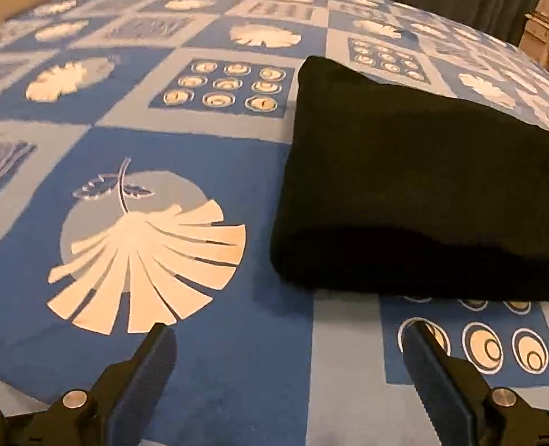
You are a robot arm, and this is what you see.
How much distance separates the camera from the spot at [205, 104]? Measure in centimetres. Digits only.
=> 35.8
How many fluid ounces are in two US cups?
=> 16 fluid ounces
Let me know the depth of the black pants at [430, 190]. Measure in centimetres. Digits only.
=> 20.4
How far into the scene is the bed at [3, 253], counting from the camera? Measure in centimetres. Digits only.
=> 19.4
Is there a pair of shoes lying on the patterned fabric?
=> No, there are no shoes on the patterned fabric.
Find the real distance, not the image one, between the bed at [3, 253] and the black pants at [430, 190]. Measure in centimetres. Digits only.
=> 29.4
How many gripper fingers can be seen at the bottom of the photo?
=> Two fingers
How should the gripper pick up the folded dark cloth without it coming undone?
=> Grip all the layers together and lift slowly
